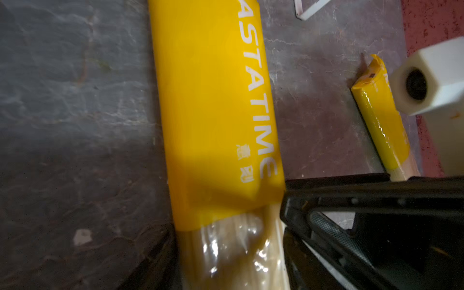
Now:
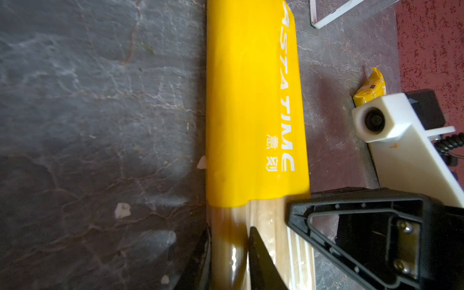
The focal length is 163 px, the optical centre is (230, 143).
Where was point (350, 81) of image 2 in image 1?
[346, 72]
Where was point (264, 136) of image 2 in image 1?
[234, 146]
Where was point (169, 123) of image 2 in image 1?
[132, 141]
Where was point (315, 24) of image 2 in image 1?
[301, 15]
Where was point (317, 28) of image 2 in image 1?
[303, 19]
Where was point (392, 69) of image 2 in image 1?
[398, 53]
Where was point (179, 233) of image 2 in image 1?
[150, 254]
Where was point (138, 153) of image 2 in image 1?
[97, 176]
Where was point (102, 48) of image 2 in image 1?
[50, 71]
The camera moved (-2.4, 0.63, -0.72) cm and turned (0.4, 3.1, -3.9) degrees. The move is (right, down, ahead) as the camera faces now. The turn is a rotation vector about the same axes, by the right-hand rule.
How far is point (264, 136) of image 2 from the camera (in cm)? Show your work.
Match in image 1: (234, 146)
Lens distortion: small
Without the rotation = (234, 146) rotated by (-0.4, -3.1, 3.9) degrees = (225, 147)
Shift in x = 225 - 264 = -39 px
Pixels from centre = 225 - 230 = -5 px
Depth = (focal length · move right - pixels from centre · move ahead) / shift = (163 · (-2.4) - (-5) · (-0.72)) / (-39) = (-391.2 - 3.6) / (-39) = -394.8 / (-39) = 10.1 cm
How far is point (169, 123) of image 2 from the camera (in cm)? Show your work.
Match in image 1: (132, 141)
Lens distortion: small
Without the rotation = (132, 141) rotated by (-0.4, -3.1, 3.9) degrees = (120, 135)
Shift in x = 120 - 169 = -49 px
Pixels from centre = 120 - 230 = -110 px
Depth = (focal length · move right - pixels from centre · move ahead) / shift = (163 · (-2.4) - (-110) · (-0.72)) / (-49) = (-391.2 - 79.2) / (-49) = -470.4 / (-49) = 9.6 cm
